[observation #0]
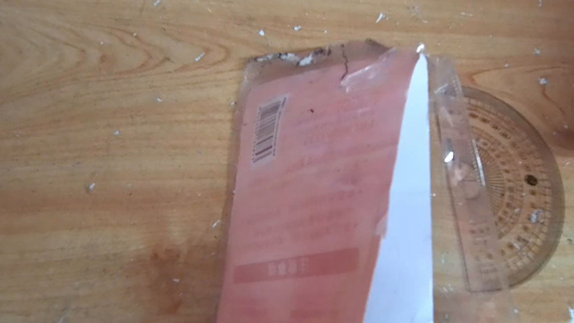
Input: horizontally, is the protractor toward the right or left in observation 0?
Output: right
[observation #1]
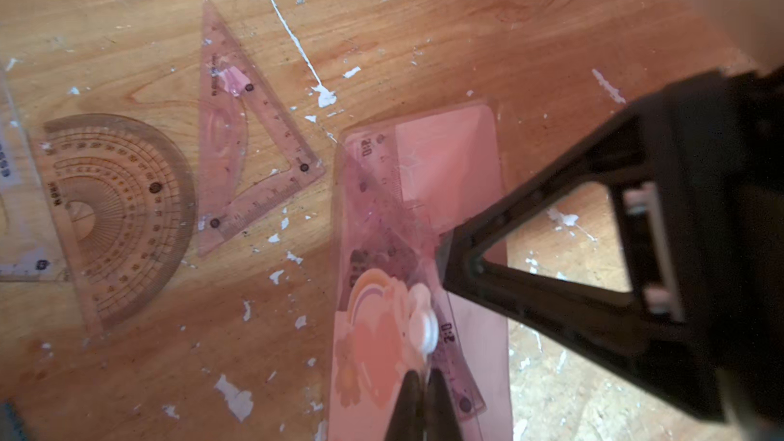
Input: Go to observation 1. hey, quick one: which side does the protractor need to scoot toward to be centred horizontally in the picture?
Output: right
